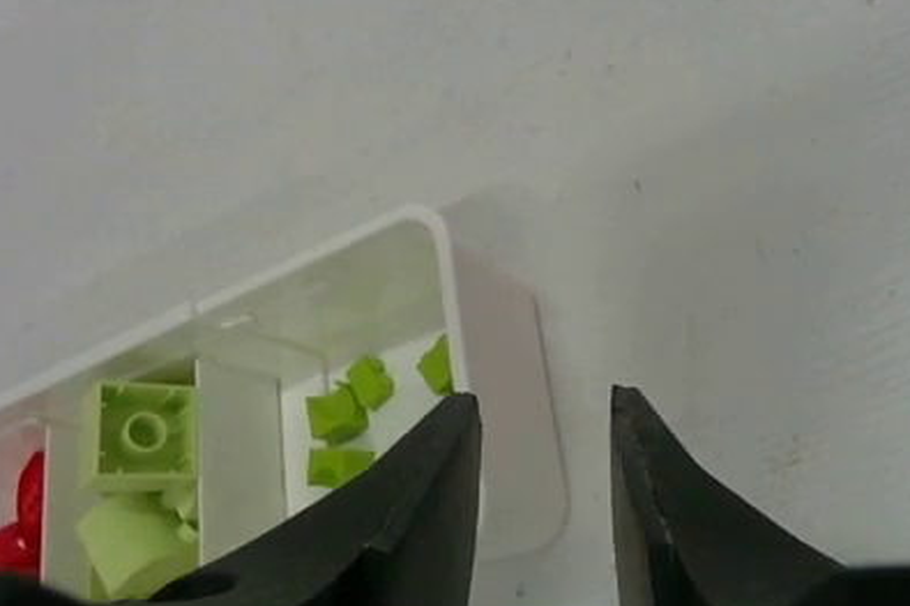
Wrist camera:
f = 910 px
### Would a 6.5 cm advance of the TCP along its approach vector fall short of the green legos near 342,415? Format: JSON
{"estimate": true}

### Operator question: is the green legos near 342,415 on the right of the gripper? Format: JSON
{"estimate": false}

